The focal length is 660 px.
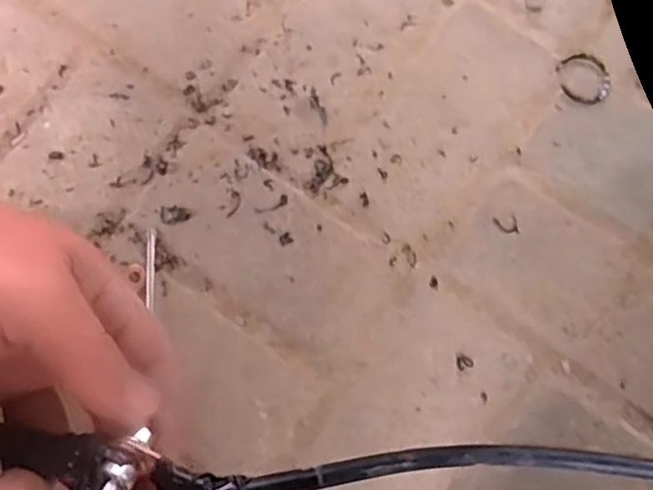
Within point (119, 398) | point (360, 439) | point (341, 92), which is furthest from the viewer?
point (341, 92)

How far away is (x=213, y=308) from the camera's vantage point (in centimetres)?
46.9

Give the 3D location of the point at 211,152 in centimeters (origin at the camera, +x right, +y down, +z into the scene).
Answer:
(-8.4, -6.8, 48.8)

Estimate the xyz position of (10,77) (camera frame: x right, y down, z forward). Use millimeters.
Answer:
(-241, -127, 507)

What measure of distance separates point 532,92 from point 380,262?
0.553 ft

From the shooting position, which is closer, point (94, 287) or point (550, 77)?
point (94, 287)

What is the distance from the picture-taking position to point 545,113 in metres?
0.483

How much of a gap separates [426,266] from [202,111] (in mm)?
202

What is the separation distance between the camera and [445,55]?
49.6cm

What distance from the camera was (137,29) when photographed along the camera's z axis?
50.9 centimetres

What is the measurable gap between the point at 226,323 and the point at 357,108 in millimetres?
184

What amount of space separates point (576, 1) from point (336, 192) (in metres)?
0.234

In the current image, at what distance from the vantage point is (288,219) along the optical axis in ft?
1.563

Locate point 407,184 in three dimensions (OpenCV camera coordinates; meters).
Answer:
(0.059, -0.044, 0.479)

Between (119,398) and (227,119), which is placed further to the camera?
(227,119)

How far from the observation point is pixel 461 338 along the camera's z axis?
0.455 m

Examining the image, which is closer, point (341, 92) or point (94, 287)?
point (94, 287)

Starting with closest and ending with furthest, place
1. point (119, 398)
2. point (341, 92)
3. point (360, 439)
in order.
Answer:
point (119, 398) < point (360, 439) < point (341, 92)

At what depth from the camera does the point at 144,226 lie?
480 millimetres

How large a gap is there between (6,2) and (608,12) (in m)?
0.463

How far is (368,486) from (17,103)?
38.0 cm

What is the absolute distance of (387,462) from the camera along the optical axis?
10.15 inches

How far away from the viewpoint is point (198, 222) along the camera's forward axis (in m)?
0.478
